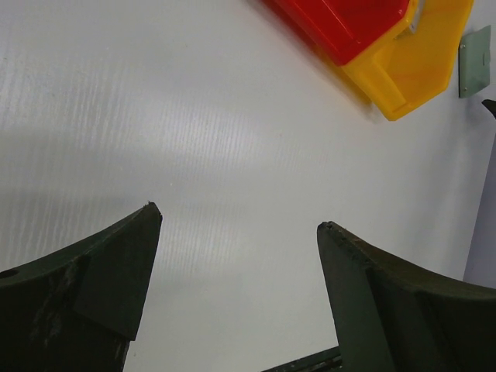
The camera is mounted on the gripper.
From the wrist camera view, is the yellow bin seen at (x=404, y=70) on the gripper's left side?
A) Yes
B) No
B
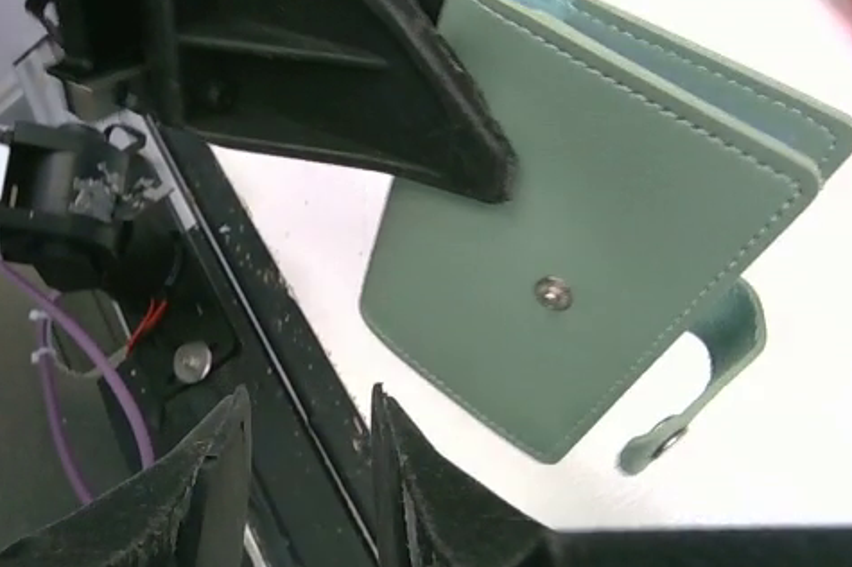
From the wrist camera view, is the card holder seen at (x=669, y=160) on the gripper's left side?
A) No
B) Yes
A
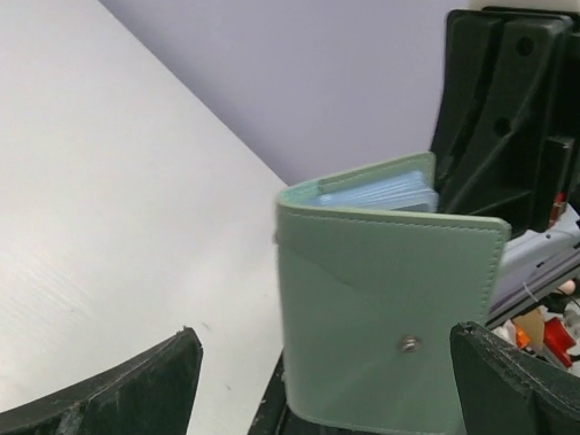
From the wrist camera view, is the card holder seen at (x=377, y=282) on the gripper's left side?
A) No
B) Yes
A
